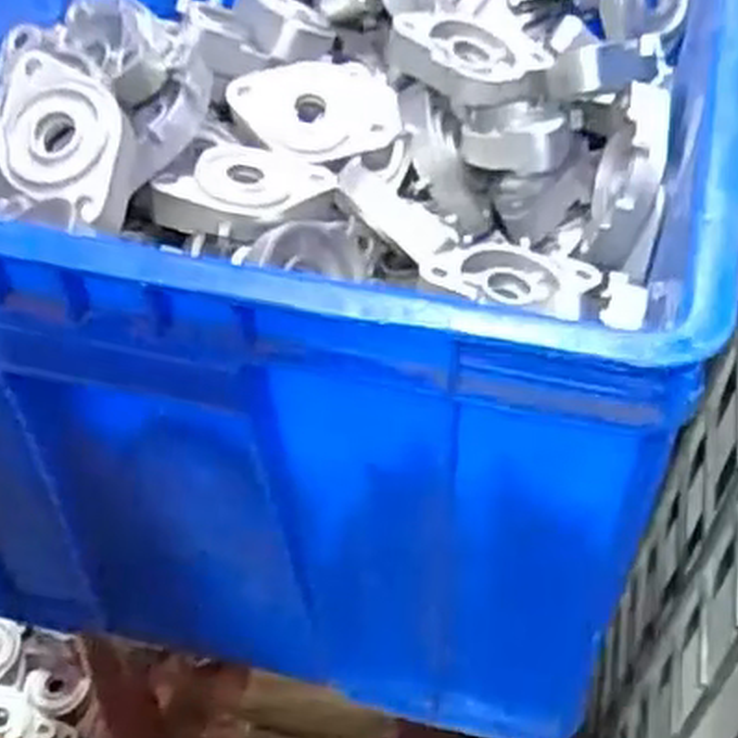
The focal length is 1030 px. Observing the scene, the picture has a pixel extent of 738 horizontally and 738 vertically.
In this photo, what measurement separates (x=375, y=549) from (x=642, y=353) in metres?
0.17

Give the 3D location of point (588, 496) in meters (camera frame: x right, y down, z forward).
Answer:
(0.081, 0.048, 0.379)

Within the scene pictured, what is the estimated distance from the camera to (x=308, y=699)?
104.2 cm

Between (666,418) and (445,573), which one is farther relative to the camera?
(445,573)

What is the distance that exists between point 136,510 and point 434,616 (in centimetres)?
14.6

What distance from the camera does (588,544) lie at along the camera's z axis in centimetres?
40.1

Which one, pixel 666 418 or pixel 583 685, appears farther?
pixel 583 685

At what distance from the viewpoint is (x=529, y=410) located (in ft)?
1.14

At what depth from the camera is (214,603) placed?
52.2 cm

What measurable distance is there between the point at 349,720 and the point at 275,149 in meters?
0.63

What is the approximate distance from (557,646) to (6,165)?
350 millimetres

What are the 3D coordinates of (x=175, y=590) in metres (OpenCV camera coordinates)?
(-0.099, 0.114, 0.521)

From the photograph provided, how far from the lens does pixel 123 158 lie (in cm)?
54.5

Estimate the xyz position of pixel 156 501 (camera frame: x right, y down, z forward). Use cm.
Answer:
(-9.5, 6.1, 46.2)

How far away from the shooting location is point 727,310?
321mm

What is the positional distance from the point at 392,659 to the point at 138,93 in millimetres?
335

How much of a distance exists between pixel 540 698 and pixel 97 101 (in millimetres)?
362

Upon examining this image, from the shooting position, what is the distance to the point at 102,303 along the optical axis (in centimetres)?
37.6

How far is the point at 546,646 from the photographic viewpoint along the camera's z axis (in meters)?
0.46

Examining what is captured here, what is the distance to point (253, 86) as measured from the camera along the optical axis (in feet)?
2.12
